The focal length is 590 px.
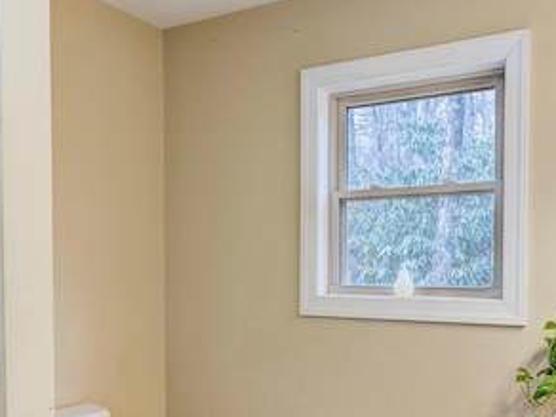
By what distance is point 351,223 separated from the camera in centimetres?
249

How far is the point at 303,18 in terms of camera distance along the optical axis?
2559 millimetres

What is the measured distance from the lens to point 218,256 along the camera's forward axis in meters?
2.69

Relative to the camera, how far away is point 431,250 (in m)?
2.28

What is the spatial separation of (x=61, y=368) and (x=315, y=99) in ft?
4.85

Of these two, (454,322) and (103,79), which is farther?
(103,79)

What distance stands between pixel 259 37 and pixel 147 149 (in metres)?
0.72

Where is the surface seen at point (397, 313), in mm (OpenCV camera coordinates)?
(462, 406, 2208)

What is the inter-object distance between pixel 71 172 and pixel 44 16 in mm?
1212

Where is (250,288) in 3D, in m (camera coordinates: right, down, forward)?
(-0.12, 0.36, 2.59)

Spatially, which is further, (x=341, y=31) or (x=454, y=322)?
(x=341, y=31)

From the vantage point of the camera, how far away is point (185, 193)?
2814 mm

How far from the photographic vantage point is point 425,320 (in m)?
2.15

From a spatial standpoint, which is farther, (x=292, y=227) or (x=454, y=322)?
(x=292, y=227)

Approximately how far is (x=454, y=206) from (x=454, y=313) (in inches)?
16.9

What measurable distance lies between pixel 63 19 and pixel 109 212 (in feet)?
2.52

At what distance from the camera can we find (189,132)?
2.83 meters

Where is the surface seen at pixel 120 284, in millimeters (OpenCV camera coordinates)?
(-684, 343, 2622)

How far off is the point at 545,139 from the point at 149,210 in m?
1.73

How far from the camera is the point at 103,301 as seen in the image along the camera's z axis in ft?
8.32

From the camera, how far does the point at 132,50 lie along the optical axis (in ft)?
9.15
